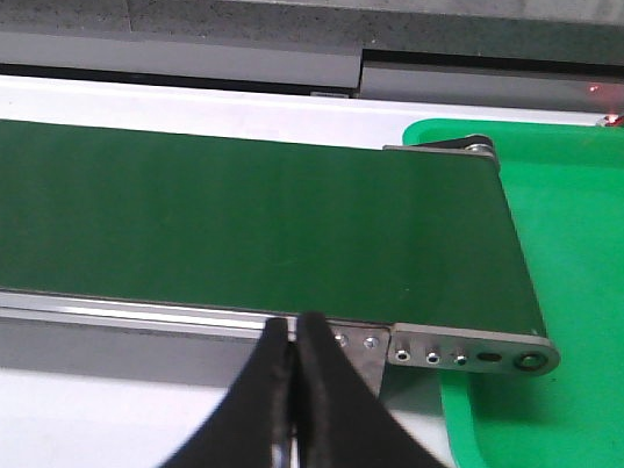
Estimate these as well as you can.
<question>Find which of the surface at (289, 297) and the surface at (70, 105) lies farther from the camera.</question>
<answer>surface at (70, 105)</answer>
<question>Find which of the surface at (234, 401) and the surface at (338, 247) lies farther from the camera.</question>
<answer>surface at (338, 247)</answer>
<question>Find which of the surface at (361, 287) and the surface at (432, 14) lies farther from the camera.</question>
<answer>surface at (432, 14)</answer>
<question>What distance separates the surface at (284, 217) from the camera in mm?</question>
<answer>339</answer>
